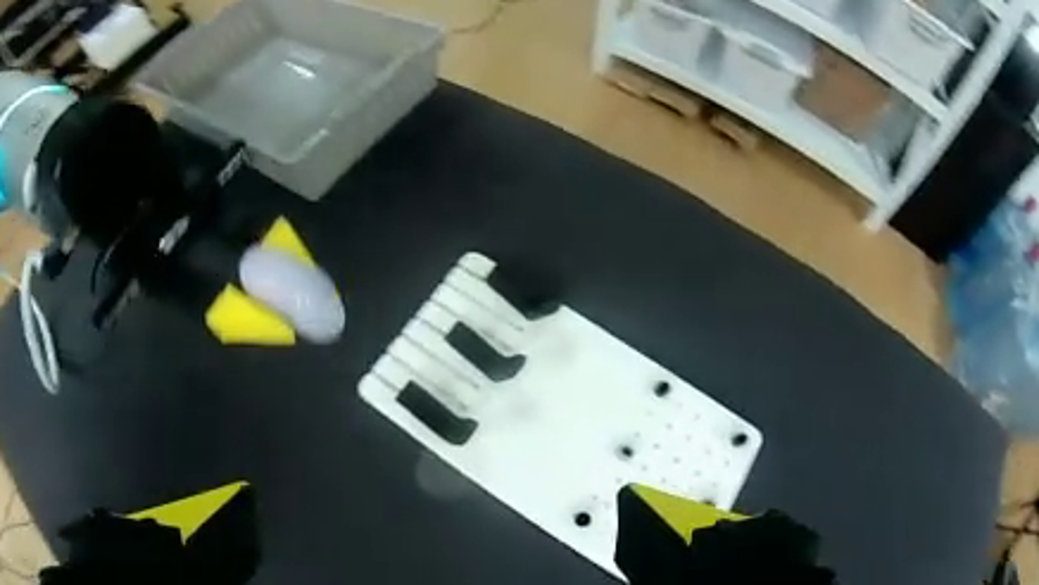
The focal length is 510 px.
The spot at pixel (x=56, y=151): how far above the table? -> 26.7 cm.
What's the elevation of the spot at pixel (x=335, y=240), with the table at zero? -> 0.0 cm.
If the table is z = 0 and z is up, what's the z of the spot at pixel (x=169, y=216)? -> 19.2 cm.
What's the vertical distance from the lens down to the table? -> 37.7 cm.
